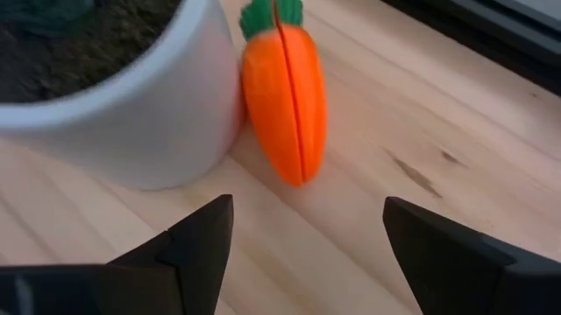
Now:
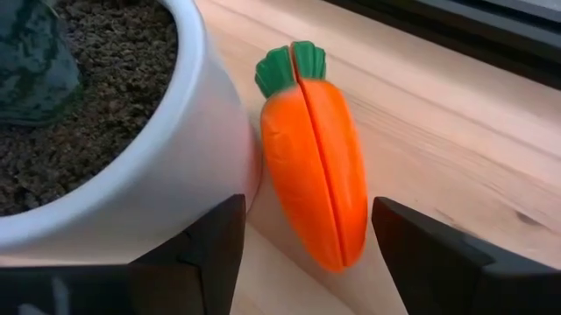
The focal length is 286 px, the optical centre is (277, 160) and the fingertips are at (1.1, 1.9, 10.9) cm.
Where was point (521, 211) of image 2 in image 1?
[447, 151]
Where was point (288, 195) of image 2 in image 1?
[262, 121]
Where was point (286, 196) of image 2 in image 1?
[259, 122]
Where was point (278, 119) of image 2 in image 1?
[257, 56]
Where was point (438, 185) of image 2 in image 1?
[387, 129]
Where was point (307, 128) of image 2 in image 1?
[282, 66]
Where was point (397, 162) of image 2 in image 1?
[355, 108]
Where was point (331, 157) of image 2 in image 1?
[300, 91]
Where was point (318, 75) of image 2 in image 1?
[296, 22]
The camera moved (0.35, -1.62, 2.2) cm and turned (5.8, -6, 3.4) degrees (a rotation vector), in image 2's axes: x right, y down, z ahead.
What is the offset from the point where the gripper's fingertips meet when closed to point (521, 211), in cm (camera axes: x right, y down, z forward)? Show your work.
In image 1: (447, 151)
Lens distortion: small
With the camera's turn undone = (447, 151) rotated by (-5.8, 6, -3.4) degrees = (490, 169)
Parallax in y = 169 - 211 = -42 px
Pixels from centre = 169 - 160 = 9 px
Depth = (focal length * move down - pixels from centre * move ahead) / parallax = (286 * (-1.62) - 9 * 2.2) / (-42) = (-463.32 - 19.8) / (-42) = -483.12 / (-42) = 11.5 cm
Right of the camera ≈ 10.0 cm
Down from the camera ≈ 2.1 cm
Offset = (right, down, depth) - fingertips = (10.0, 2.1, 11.5) - (1.1, 1.9, 10.9) = (8.9, 0.2, 0.6) cm
Is that point where the fingertips would close? no
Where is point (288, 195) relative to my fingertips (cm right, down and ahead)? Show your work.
In image 1: (262, 121)
Lens distortion: small
With the camera's turn undone = (262, 121) rotated by (-5.8, 6, -3.4) degrees = (291, 150)
Parallax in y = 150 - 195 = -45 px
Pixels from centre = 150 - 160 = -10 px
Depth = (focal length * move down - pixels from centre * move ahead) / parallax = (286 * (-1.62) - (-10) * 2.2) / (-45) = (-463.32 - (-22)) / (-45) = -441.32 / (-45) = 9.8 cm
Right of the camera = (x - centre x) * depth / focal length = (288 - 277) * 9.8 / 286 = 0.4 cm
Down from the camera = (y - centre y) * depth / focal length = (195 - 160) * 9.8 / 286 = 1.2 cm
Offset = (right, down, depth) - fingertips = (0.4, 1.2, 9.8) - (1.1, 1.9, 10.9) = (-0.7, -0.7, -1.1) cm
Is that point where the fingertips would close? maybe
